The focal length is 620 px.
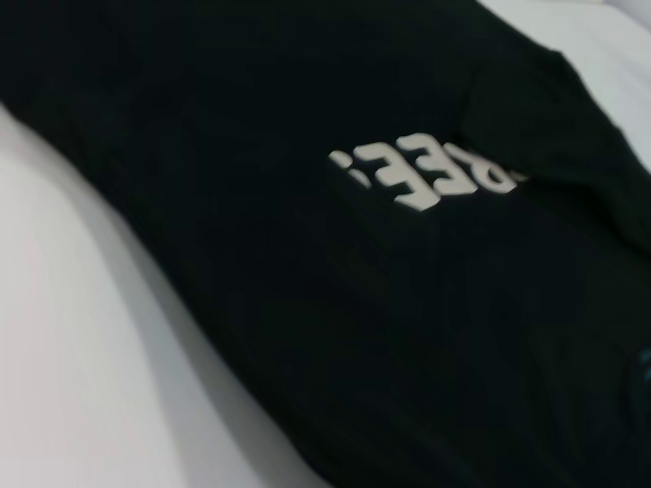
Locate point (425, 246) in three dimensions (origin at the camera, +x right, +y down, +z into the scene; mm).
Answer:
(57, -1, 328)

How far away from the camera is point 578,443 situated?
0.909 feet

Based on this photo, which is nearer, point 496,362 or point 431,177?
point 496,362

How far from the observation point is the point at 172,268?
9.70 inches

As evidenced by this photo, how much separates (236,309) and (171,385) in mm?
41

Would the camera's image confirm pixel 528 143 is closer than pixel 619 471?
No

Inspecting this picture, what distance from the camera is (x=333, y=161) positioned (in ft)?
1.14

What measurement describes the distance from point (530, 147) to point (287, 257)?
0.827 ft

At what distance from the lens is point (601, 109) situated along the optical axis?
0.53 m

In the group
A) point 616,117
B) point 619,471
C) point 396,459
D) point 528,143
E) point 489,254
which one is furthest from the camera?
point 616,117

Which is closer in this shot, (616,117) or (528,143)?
(528,143)

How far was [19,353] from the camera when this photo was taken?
0.674 feet

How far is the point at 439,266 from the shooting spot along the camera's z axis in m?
0.32

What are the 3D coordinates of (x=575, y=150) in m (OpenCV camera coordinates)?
(0.191, -0.073, 0.467)

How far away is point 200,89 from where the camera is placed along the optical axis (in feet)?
1.11

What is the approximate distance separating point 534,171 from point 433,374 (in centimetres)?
21.8

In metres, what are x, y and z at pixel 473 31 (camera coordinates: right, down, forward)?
(0.142, -0.200, 0.573)

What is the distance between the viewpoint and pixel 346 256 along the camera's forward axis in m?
0.30

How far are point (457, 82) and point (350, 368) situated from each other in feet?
1.01

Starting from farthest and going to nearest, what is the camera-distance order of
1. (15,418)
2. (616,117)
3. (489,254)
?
1. (616,117)
2. (489,254)
3. (15,418)

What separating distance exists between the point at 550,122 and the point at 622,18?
0.50 meters

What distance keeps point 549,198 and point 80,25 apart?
0.31 meters

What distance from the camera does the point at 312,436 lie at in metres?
0.23
